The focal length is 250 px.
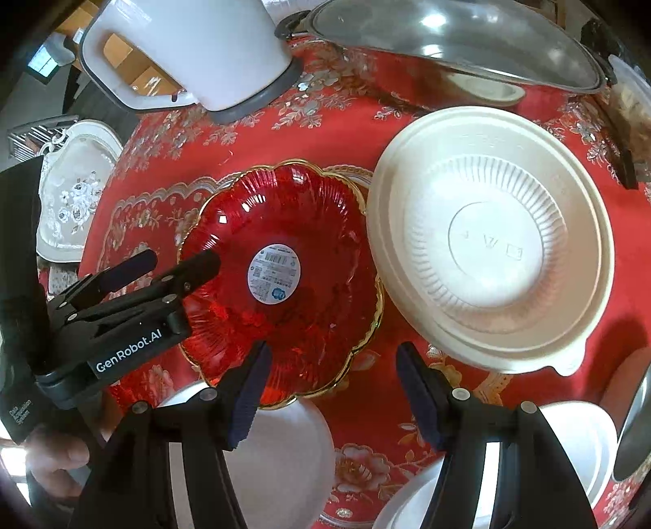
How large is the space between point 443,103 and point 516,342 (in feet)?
0.518

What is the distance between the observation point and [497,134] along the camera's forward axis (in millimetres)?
111

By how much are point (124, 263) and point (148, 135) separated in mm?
392

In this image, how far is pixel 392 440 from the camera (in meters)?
0.133

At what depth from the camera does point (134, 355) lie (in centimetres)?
7.6

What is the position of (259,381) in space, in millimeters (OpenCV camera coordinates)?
(-30, 42, 96)

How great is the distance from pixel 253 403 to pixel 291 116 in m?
0.244

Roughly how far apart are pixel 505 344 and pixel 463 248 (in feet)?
0.227

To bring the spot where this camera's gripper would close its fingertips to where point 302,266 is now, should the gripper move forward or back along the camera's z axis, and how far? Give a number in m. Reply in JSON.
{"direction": "forward", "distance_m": 0.042}

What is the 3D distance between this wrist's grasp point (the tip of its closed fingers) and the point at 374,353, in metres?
0.032

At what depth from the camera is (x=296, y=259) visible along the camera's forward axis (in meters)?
0.174

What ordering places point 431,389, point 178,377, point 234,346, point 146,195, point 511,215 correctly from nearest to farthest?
point 431,389 < point 511,215 < point 234,346 < point 178,377 < point 146,195

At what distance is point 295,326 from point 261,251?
0.207 feet

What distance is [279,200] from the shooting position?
170mm

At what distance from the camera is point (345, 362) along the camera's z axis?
0.126 metres

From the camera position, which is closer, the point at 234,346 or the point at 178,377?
the point at 234,346

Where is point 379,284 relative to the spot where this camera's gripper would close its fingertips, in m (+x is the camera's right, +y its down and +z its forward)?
(0.023, -0.034, 0.001)

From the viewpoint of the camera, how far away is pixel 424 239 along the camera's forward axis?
0.147 metres

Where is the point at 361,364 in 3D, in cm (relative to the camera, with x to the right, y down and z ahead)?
(1.8, 5.2, 14.8)

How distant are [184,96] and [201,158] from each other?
90mm

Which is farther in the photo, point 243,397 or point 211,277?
point 211,277

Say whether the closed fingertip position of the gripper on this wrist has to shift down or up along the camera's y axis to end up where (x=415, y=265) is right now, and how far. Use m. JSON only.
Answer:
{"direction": "up", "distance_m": 0.045}

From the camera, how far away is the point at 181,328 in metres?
0.092

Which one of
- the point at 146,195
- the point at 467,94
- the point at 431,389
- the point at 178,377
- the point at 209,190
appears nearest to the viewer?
the point at 431,389

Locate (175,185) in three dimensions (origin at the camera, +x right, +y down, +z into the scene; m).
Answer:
(-0.192, -0.116, 0.247)

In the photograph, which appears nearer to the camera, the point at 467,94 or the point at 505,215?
the point at 467,94

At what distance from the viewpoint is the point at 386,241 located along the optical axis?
0.112 meters
